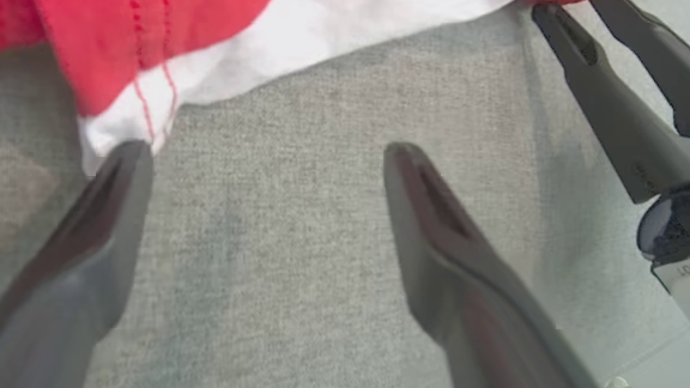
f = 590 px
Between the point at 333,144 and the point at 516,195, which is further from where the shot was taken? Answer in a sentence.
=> The point at 516,195, it's more distant.
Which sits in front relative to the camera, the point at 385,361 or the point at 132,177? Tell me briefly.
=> Should be the point at 132,177.
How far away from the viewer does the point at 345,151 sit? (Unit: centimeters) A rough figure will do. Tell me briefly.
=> Depth: 15 centimeters.
